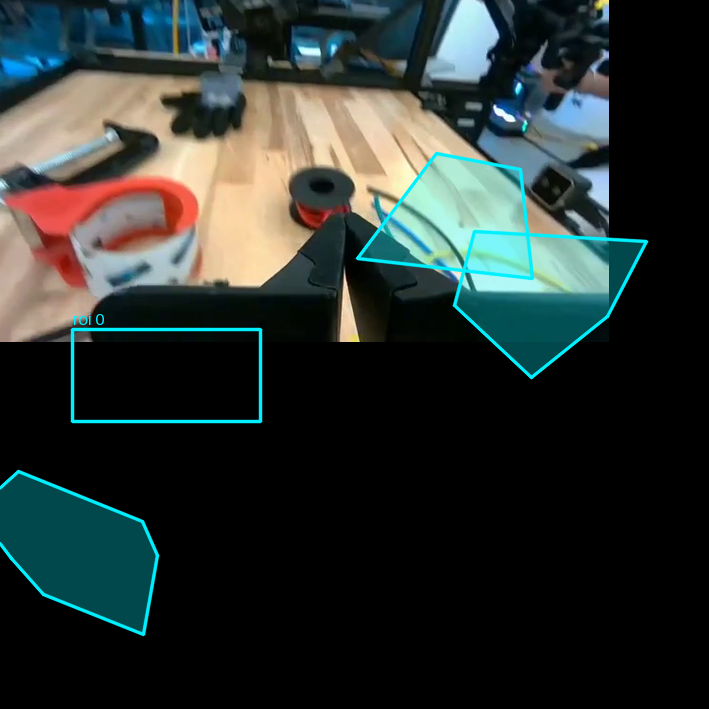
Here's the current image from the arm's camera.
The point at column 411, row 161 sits 45.5 cm from the camera.
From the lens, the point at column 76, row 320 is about 21.4 cm away.
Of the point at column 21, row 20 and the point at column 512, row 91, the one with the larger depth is the point at column 21, row 20.
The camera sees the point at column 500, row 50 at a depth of 73.0 cm.
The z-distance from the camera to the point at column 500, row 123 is 259.3 cm.
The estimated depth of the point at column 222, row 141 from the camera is 44.4 cm.
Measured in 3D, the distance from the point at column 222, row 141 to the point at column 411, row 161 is 27.8 cm.
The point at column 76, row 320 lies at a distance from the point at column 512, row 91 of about 93.6 cm.
